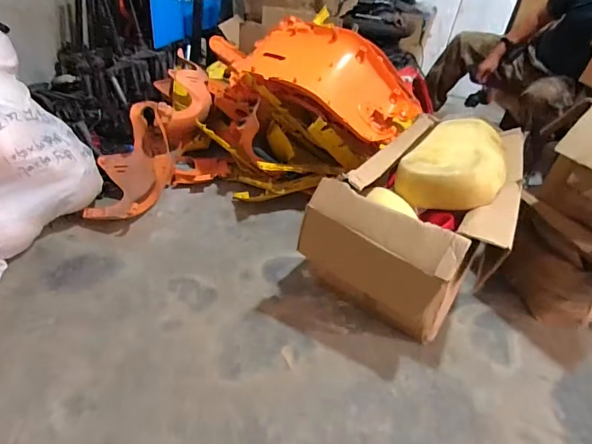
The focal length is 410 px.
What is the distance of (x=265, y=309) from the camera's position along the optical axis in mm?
1257

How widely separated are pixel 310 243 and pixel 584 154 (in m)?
0.757

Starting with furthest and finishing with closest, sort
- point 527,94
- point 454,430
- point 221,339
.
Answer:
point 527,94 → point 221,339 → point 454,430

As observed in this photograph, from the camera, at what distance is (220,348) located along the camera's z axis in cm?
114.4

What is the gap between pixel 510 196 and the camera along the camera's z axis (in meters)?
1.080

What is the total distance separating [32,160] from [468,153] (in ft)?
4.027

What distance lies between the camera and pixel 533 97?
1.755 m

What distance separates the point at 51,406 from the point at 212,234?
70.4 centimetres

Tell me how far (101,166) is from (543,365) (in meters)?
1.592

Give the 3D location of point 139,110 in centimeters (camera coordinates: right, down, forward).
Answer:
(-59.3, -42.2, 154.9)

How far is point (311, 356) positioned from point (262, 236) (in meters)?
0.498

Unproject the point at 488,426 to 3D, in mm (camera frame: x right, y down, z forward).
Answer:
(495, 525, 1052)

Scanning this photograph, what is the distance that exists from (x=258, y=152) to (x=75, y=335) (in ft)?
2.799

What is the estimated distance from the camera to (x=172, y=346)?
1139 millimetres

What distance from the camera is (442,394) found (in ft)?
3.603

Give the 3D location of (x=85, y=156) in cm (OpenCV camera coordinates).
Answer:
(-68.3, -21.3, 132.6)

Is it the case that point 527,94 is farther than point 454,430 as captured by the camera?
Yes

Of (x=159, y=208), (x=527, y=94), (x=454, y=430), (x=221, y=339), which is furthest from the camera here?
(x=527, y=94)

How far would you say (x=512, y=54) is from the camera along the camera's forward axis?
1.929m

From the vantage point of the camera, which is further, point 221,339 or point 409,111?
point 409,111

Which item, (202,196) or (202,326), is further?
(202,196)

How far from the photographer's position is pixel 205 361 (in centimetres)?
111.1

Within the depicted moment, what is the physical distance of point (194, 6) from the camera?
189.8 centimetres
